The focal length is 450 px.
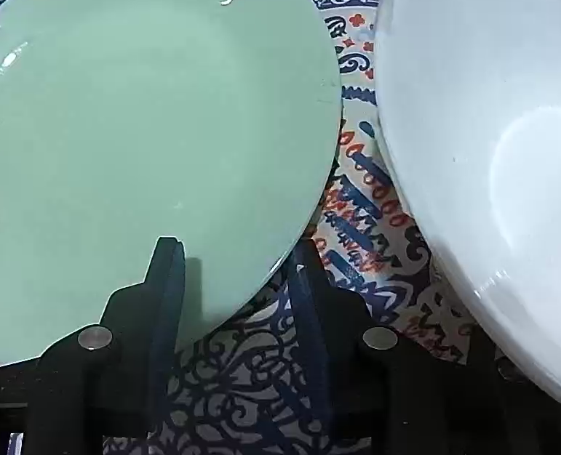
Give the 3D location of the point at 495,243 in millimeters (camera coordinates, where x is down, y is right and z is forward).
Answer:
(6, 59, 113)

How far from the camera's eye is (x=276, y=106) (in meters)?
0.135

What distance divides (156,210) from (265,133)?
42 millimetres

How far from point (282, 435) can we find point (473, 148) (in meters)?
0.089

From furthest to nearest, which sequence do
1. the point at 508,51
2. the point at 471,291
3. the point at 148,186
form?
the point at 148,186, the point at 508,51, the point at 471,291

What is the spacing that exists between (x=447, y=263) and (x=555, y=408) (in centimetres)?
3.5

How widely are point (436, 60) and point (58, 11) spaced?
0.164 meters

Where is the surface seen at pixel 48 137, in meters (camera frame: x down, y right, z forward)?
(-0.033, -0.090, 0.156)

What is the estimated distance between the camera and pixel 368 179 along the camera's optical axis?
0.127 metres

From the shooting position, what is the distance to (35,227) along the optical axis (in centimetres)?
14.6

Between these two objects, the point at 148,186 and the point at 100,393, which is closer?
the point at 100,393

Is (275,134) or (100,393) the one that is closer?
(100,393)

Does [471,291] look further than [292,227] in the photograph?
No

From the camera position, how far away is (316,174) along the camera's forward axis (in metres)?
0.124

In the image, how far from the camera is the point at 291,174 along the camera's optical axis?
127 millimetres

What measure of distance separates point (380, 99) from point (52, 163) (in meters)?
0.127

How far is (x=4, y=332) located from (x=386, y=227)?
0.126m

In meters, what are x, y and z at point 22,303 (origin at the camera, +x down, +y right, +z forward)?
(0.030, -0.087, 0.136)

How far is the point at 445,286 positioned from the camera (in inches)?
4.40

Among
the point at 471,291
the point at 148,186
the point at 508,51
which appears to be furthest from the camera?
the point at 148,186

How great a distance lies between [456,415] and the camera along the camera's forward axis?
71 millimetres

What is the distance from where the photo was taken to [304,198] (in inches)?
4.85

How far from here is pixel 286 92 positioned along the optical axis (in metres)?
0.135
